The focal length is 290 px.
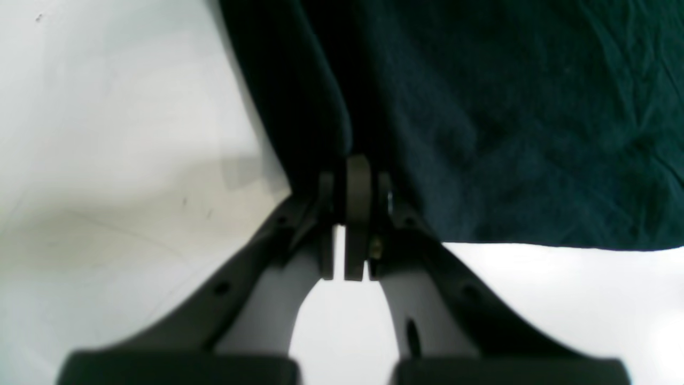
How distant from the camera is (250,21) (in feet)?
0.368

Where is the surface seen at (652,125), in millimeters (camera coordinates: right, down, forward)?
(174, -40, 163)

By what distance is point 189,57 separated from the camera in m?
0.109

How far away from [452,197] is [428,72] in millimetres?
56

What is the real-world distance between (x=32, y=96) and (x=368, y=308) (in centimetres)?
14.5

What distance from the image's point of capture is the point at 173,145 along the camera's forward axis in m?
0.107

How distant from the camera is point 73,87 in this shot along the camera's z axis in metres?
0.100

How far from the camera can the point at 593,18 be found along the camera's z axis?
0.151 m

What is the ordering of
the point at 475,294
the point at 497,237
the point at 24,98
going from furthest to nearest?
the point at 497,237 > the point at 24,98 > the point at 475,294

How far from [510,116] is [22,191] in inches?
7.74

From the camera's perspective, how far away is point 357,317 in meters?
0.121

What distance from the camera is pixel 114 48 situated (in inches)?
4.07

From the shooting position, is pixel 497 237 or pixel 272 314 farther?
pixel 497 237

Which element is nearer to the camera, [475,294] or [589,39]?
[475,294]

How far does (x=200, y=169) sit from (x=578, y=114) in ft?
0.603

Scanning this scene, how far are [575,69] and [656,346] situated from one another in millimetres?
162

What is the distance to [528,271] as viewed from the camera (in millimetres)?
142

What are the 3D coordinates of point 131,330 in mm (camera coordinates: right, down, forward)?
(-77, 48, 102)

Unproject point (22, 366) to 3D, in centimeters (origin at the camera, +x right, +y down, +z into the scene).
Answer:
(-10.9, 5.7, 9.4)

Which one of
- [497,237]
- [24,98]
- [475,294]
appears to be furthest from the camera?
[497,237]

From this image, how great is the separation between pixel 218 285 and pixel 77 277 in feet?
0.246

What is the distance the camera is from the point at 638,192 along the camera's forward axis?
0.157 m

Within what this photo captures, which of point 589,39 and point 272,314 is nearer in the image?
point 272,314
